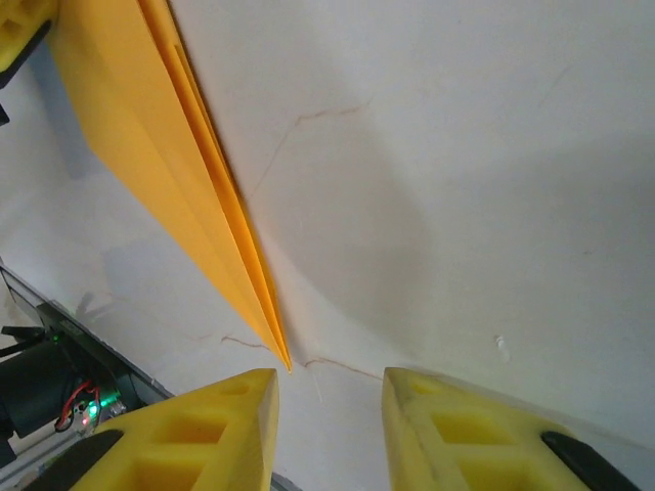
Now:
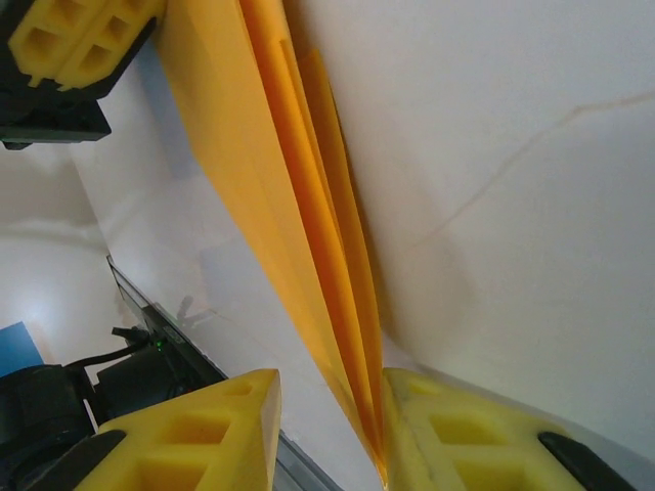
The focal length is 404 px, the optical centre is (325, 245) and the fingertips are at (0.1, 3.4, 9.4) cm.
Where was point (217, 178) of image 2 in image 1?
[120, 169]
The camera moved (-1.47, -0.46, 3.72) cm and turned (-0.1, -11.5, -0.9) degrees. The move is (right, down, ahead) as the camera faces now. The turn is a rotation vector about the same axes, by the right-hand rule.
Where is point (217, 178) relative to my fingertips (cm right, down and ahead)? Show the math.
Match in image 1: (120, 169)
Lens distortion: small
Without the rotation = (120, 169) rotated by (0.1, 11.5, 0.9) degrees = (215, 172)
Shift in y = 172 - 178 = -6 px, too small to triangulate
Depth: about 14.9 cm
Right of the camera = (x - centre x) * depth / focal length = (217 - 325) * 14.9 / 404 = -4.0 cm
Down from the camera = (y - centre y) * depth / focal length = (178 - 245) * 14.9 / 404 = -2.5 cm
From the fingertips = (right, down, depth) - fingertips = (-4.0, -2.5, 14.9) - (0.1, 3.4, 9.4) = (-4.1, -5.9, 5.5) cm
Would the fingertips close on that exact spot? no
